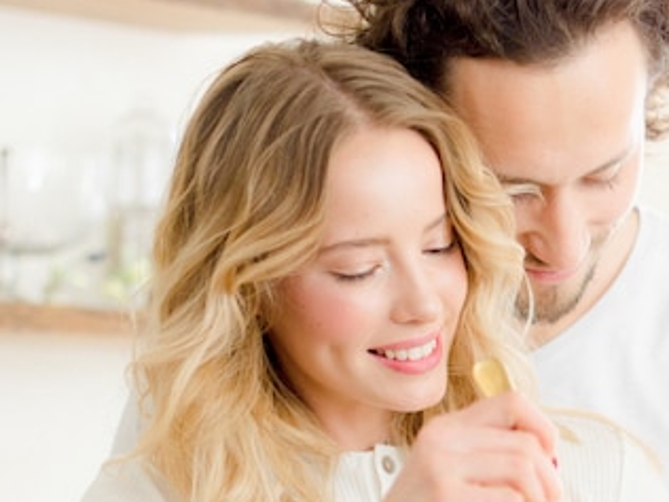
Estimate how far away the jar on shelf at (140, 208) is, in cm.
409.9
